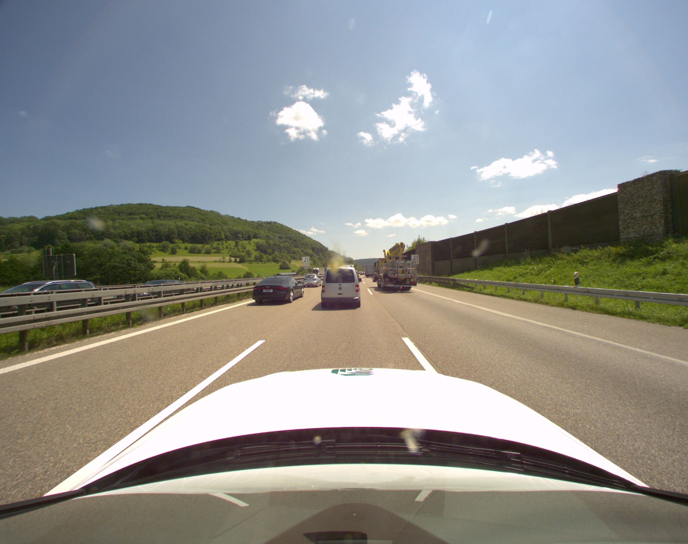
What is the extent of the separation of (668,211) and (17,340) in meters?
24.4

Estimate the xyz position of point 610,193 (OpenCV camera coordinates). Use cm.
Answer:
(1533, -446, 1507)

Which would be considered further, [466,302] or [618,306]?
[466,302]

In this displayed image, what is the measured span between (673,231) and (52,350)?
920 inches

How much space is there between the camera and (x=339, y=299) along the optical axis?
10585 mm

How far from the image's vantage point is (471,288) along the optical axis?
749 inches

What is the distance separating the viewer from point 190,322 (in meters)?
8.49

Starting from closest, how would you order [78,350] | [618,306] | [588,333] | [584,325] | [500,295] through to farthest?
[78,350] < [588,333] < [584,325] < [618,306] < [500,295]

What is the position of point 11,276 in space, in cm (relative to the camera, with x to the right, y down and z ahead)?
(-10149, 176, 7748)

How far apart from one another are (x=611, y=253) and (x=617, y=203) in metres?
3.33

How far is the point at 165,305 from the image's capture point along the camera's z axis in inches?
376

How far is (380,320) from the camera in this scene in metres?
8.22

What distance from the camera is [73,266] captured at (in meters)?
24.1

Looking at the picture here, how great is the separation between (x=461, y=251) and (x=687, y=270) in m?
22.6

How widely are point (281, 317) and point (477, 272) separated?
2324 centimetres

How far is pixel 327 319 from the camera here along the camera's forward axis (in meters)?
8.47

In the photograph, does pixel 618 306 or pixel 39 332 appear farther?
pixel 618 306

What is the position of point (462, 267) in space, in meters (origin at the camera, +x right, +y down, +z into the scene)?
(14.20, -0.40, 32.23)

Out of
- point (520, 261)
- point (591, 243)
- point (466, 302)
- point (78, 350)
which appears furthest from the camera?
point (520, 261)

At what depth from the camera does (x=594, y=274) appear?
529 inches

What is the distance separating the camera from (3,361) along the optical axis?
5165 mm

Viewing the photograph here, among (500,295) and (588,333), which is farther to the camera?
(500,295)

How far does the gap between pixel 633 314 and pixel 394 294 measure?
36.0 feet
